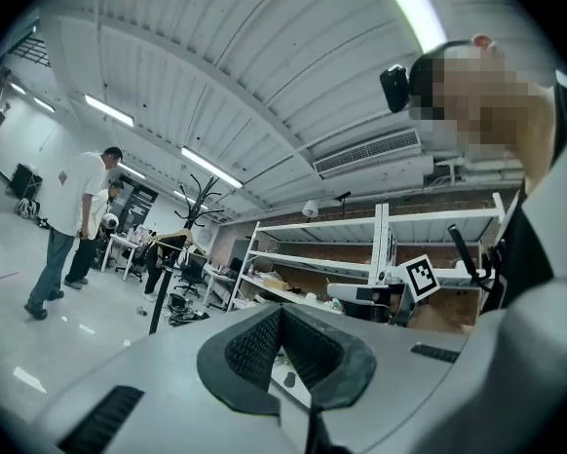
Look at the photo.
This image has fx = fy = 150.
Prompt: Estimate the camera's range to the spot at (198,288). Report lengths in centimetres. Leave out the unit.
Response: 384.5

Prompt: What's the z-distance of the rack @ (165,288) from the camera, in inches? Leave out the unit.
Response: 30.6

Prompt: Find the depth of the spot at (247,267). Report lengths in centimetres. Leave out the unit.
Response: 257.3

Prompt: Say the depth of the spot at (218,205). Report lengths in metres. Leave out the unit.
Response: 5.035

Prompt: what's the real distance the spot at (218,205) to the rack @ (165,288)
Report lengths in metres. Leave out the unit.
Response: 4.690

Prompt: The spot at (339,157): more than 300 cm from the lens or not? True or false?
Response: False

